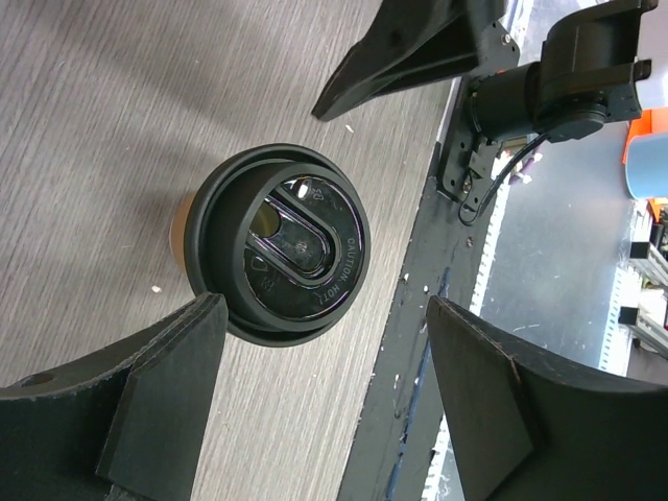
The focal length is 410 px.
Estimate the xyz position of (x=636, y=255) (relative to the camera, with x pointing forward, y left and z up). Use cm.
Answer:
(68.0, -50.5, -0.4)

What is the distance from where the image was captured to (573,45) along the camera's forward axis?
306 mm

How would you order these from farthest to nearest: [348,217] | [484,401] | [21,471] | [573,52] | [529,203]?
[529,203], [573,52], [348,217], [484,401], [21,471]

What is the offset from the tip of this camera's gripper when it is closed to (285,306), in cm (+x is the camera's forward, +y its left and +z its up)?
(2.0, 1.7, -0.4)

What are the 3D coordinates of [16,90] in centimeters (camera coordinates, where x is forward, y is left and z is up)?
(20.0, 15.7, 8.0)

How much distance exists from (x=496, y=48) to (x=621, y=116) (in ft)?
0.541

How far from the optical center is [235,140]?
0.268 meters

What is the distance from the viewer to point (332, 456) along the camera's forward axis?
324mm

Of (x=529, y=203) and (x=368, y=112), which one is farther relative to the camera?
(x=529, y=203)

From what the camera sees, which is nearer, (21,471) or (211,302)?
(21,471)

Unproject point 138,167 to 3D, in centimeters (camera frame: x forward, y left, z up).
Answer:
(23.4, 11.3, 4.9)

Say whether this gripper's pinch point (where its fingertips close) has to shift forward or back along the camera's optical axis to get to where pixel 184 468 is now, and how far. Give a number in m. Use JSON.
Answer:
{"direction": "back", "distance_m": 0.043}

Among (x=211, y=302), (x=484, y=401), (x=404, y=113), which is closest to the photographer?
(x=484, y=401)

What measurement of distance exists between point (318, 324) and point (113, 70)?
0.181m

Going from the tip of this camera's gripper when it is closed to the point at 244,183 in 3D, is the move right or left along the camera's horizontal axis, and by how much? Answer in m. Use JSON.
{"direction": "left", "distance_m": 0.032}

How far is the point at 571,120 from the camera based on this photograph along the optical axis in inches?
12.32

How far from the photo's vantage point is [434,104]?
383mm

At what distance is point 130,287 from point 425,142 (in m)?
0.274

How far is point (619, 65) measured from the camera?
11.16 inches

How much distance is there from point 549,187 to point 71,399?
1.832ft

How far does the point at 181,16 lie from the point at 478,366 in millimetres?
258

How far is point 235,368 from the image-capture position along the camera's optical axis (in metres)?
0.273

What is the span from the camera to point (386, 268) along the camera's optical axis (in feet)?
1.158

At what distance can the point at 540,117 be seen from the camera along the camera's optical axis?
33.9 centimetres

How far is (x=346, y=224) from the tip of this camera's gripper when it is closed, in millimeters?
47

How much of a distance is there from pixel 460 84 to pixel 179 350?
0.393m

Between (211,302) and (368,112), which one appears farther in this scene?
(368,112)
